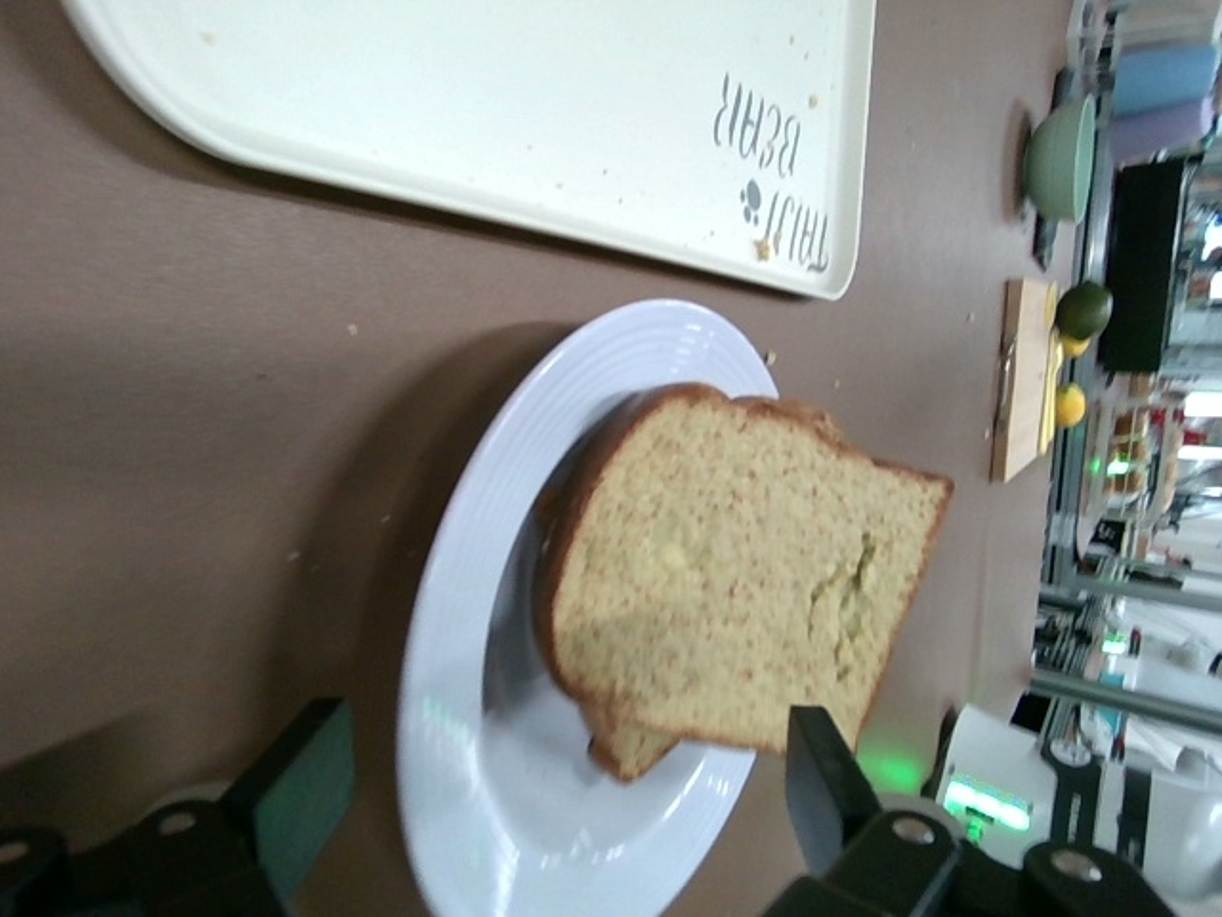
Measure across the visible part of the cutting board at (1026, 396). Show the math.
True span ≈ 23.7 cm
Edge pixels: (1020, 471), (1036, 282)
Apparent span = √((1036 − 1020)² + (471 − 282)²) = 190 px
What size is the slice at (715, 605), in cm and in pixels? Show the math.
True span ≈ 11.0 cm
Edge pixels: (665, 732), (794, 409)
Apparent span = √((794 − 665)² + (732 − 409)²) = 348 px
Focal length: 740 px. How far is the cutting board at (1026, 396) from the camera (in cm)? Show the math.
Distance = focal length × true span / apparent span = 740 × 23.7 / 190 = 92.3 cm
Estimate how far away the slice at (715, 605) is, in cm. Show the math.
Distance = focal length × true span / apparent span = 740 × 11.0 / 348 = 23.4 cm
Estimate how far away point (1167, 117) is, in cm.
101.0
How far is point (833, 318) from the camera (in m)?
0.435
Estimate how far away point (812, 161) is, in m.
0.383
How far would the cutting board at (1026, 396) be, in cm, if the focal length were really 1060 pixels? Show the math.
Distance = focal length × true span / apparent span = 1060 × 23.7 / 190 = 132.2 cm
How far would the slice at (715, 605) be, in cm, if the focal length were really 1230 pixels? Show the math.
Distance = focal length × true span / apparent span = 1230 × 11.0 / 348 = 38.9 cm
